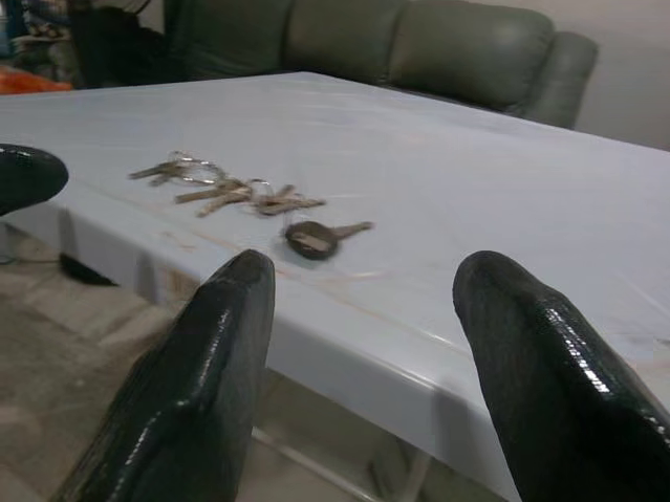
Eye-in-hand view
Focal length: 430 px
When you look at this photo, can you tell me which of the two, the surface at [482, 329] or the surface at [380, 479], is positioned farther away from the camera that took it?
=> the surface at [380, 479]
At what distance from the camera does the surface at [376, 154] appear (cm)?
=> 47.7 cm
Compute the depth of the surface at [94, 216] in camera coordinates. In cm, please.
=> 27.3 cm
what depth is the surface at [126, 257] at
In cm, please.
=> 25.4 cm
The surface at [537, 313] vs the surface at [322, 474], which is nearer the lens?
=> the surface at [537, 313]
